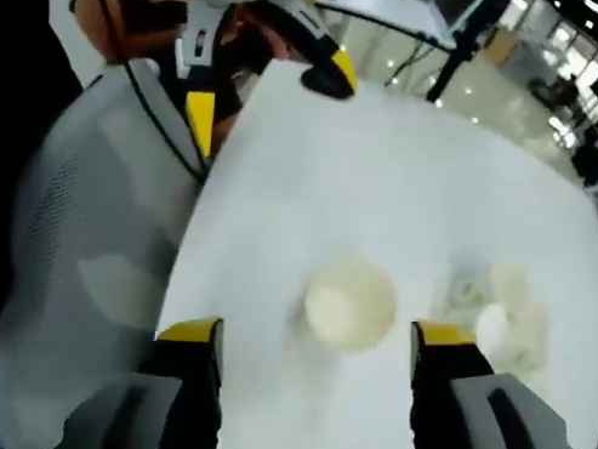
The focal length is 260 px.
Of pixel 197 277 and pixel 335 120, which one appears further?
pixel 335 120

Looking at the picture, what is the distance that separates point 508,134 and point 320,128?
10.293ft

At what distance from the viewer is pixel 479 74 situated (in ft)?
8.84

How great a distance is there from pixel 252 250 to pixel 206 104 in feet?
0.52

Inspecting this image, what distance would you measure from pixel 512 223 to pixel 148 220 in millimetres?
560

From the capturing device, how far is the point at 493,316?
186 mm

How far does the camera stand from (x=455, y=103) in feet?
7.06

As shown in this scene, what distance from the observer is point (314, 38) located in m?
0.19

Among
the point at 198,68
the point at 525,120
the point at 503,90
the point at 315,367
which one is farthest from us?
the point at 503,90

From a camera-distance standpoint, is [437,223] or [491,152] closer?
[437,223]

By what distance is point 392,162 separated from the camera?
1.182 ft

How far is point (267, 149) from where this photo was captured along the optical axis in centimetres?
33.4

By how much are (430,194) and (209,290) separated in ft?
1.05

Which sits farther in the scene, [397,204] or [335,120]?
[335,120]

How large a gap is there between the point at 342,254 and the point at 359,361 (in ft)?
0.40

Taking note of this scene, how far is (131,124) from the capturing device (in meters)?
0.20

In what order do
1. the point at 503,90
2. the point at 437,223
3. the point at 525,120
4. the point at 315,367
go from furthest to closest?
the point at 503,90 > the point at 525,120 > the point at 437,223 > the point at 315,367

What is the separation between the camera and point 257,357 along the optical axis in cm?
22.6

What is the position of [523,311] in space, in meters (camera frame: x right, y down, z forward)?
(0.247, 0.103, 0.194)

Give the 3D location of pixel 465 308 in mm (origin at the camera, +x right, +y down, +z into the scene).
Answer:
(173, 93, 222)

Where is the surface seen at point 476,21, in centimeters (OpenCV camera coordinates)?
(39.2, -45.2, 33.4)

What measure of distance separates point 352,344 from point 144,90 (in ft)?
0.96

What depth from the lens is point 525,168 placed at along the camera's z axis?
17.50 inches
